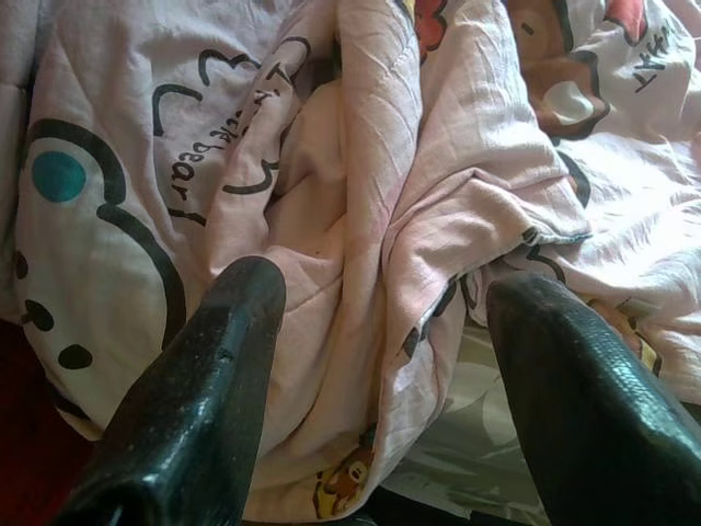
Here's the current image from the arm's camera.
Say the depth of pixel x=2, y=218. (Unit: centimetres) Round it.

26 centimeters

Between pixel x=62, y=157 and pixel x=197, y=315, how far is it? (Unit: centimetres) Round it.

22 centimeters

What's the camera depth reading for pixel x=62, y=157? (Unit: centimetres) Round it.

24 centimeters

Which sits closer to the camera, pixel x=242, y=77 or pixel x=111, y=167, in this frame?

pixel x=111, y=167

Which is nearest the camera out of pixel x=197, y=315 and pixel x=26, y=270?

pixel x=197, y=315

Tell me how far into the scene pixel x=3, y=297 sits, measured from the camera. (Unit: centimetres) Round it.

29 centimeters

